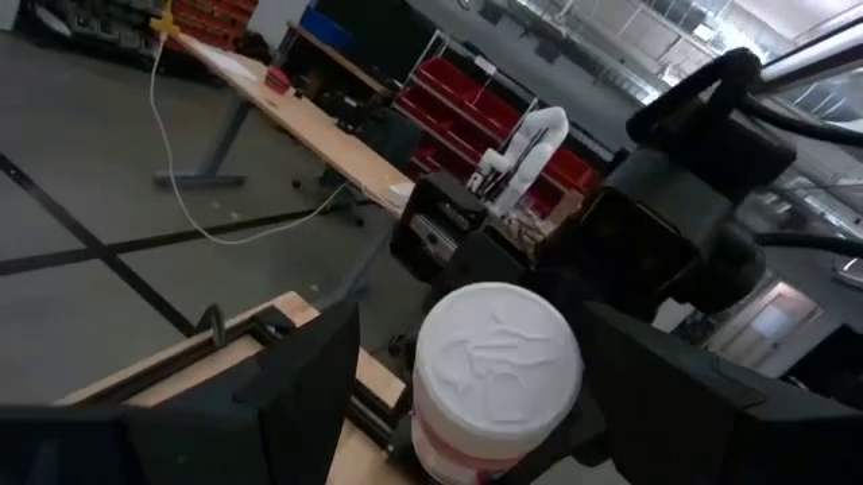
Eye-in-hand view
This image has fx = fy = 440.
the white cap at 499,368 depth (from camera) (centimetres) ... 10.5
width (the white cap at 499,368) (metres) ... 0.039
